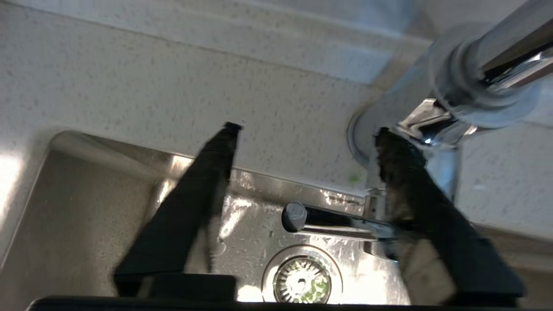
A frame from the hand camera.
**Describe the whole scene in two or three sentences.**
The view looks down past two dark gripper fingers at a metal sink set in a pale, speckled countertop. A shiny metal faucet stands at the right and reaches over the sink. A round drain with small green bits in it is visible at the bottom of the basin.

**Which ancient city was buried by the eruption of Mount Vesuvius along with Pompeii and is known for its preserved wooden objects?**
Herculaneum

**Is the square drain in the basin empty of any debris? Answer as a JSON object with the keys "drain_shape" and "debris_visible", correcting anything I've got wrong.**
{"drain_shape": "round, not square", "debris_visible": true}

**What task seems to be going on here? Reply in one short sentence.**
An open gripper is being moved around a sink and its faucet, perhaps to work the faucet.

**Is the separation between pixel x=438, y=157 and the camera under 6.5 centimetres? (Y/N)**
N

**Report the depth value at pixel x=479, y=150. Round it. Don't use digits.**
twenty-three centimetres

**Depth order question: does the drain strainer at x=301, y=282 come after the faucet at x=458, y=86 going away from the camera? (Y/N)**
Y

